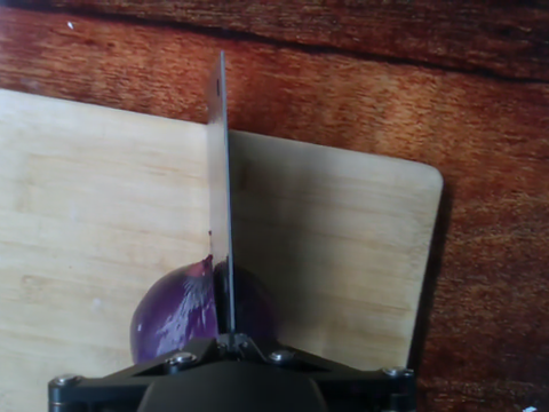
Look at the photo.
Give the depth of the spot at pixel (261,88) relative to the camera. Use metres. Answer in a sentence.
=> In this image, the depth of the spot at pixel (261,88) is roughly 0.356 m.
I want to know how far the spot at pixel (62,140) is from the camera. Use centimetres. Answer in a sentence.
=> Along the camera's viewing axis, the spot at pixel (62,140) is 33.3 cm out.
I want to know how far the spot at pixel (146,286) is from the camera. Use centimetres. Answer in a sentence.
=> The estimated depth of the spot at pixel (146,286) from the camera is 34.2 cm.
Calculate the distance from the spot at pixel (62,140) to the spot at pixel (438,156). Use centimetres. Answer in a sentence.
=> The estimated distance from the spot at pixel (438,156) to the spot at pixel (62,140) is 25.5 cm.
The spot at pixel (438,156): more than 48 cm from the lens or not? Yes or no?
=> No
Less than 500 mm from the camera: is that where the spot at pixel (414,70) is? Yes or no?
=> Yes
